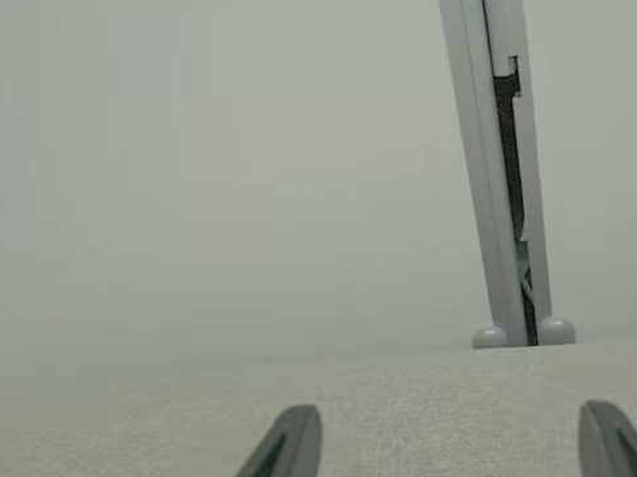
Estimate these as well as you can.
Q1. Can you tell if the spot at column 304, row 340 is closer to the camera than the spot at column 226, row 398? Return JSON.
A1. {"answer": false}

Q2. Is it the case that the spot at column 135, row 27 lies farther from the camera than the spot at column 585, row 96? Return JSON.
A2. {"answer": true}

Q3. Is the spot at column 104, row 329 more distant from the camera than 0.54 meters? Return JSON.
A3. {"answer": true}

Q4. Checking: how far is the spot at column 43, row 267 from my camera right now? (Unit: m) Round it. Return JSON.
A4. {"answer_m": 0.79}

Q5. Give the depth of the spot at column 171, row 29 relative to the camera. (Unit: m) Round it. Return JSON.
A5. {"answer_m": 0.65}

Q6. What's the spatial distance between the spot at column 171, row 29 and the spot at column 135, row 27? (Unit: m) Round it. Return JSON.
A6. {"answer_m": 0.04}

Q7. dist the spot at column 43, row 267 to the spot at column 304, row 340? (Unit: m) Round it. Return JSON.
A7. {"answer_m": 0.31}

